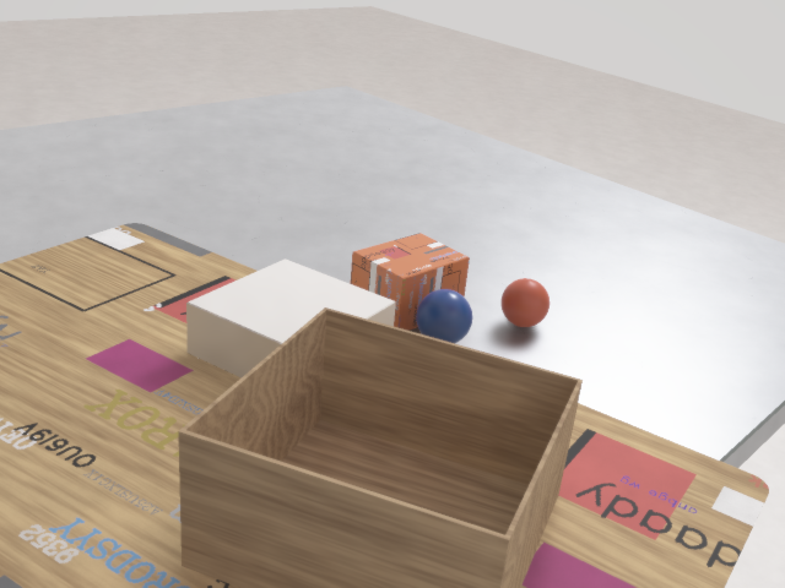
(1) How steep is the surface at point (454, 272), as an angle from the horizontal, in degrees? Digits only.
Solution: 90
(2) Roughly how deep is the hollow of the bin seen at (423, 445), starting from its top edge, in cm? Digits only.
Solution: 8.0
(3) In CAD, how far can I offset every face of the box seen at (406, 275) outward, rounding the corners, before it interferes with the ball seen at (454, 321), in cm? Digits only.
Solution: 0.5
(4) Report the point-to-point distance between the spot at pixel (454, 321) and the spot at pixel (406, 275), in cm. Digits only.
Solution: 5.2
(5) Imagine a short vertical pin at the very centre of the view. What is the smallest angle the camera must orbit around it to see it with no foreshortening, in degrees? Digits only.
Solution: 27
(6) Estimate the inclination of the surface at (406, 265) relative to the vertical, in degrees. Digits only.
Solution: 90
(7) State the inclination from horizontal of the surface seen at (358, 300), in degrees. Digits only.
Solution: 0
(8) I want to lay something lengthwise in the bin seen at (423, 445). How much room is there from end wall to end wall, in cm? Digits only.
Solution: 15.6
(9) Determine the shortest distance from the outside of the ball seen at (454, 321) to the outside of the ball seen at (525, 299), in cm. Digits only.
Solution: 3.8
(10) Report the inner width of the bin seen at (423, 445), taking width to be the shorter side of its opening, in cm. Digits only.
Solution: 14.1
